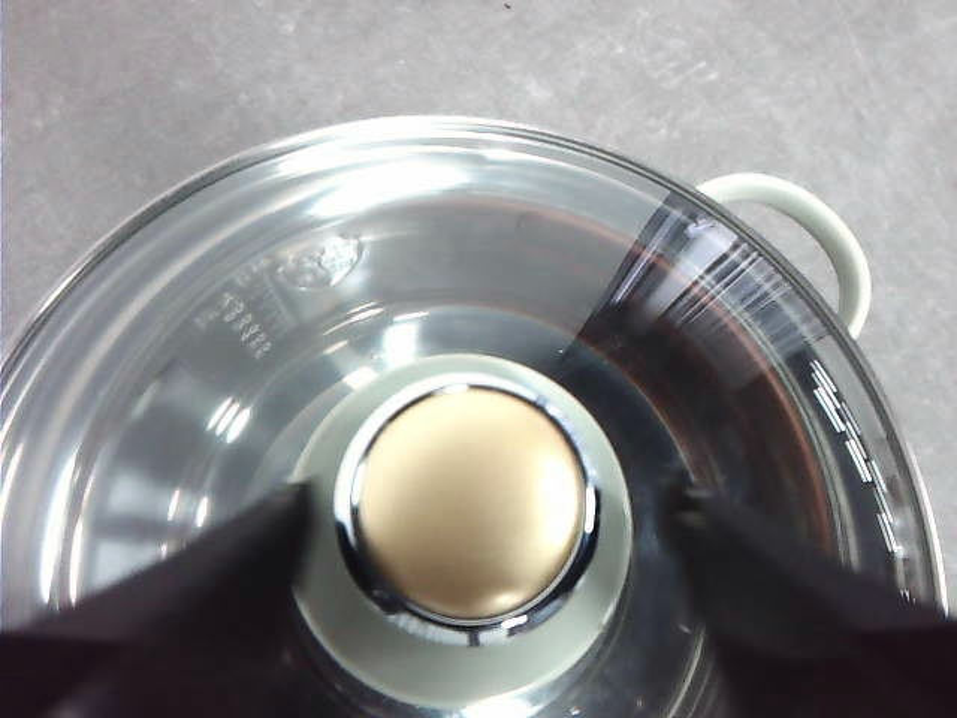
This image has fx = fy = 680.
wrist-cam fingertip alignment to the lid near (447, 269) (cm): left: 1.3 / up: 2.2
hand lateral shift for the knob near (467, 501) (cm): left: 0.4
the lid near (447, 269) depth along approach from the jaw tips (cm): 10.1
